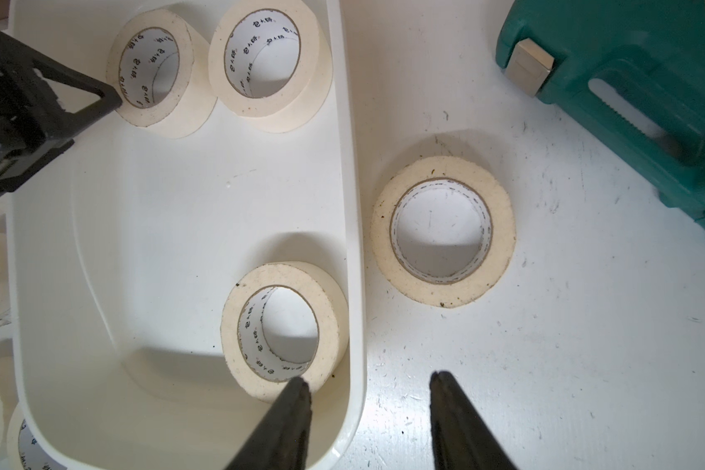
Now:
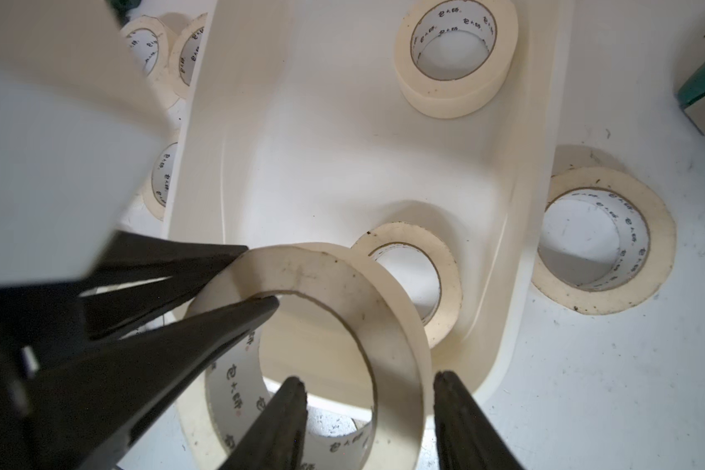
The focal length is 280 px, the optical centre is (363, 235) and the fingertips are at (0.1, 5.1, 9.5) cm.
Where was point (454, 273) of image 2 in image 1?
[325, 303]
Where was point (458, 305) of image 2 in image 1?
[336, 333]
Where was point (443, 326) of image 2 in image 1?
[327, 359]
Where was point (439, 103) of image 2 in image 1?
[273, 119]
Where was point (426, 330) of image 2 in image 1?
[306, 374]
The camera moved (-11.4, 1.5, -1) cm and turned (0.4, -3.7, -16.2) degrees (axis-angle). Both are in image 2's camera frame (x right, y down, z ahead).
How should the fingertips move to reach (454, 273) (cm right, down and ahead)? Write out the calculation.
In image 1: (325, 303)
Lens distortion: small
With the camera's turn undone = (325, 303) rotated by (-0.4, 3.7, 16.2) degrees = (325, 294)
Parallax in x = 325 - 454 = -129 px
Pixels from centre = 325 - 363 = -38 px
Depth = (focal length * move right - pixels from centre * move ahead) / parallax = (280 * (-11.4) - (-38) * (-1)) / (-129) = (-3192 - 38) / (-129) = -3230 / (-129) = 25.0 cm
Right of the camera: about 8.2 cm
Down from the camera: about 3.2 cm
Offset = (right, down, depth) - fingertips = (8.2, 3.2, 25.0) - (0.1, 5.1, 9.5) = (8.1, -1.9, 15.5) cm
Between the fingers? no
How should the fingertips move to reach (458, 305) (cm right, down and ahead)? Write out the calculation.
In image 1: (336, 333)
Lens distortion: small
With the camera's turn undone = (336, 333) rotated by (-0.4, 3.7, 16.2) degrees = (328, 326)
Parallax in x = 328 - 458 = -130 px
Pixels from centre = 328 - 363 = -35 px
Depth = (focal length * move right - pixels from centre * move ahead) / parallax = (280 * (-11.4) - (-35) * (-1)) / (-130) = (-3192 - 35) / (-130) = -3227 / (-130) = 24.8 cm
Right of the camera: about 8.5 cm
Down from the camera: about 5.8 cm
Offset = (right, down, depth) - fingertips = (8.5, 5.8, 24.8) - (0.1, 5.1, 9.5) = (8.4, 0.7, 15.3) cm
Between the fingers? no
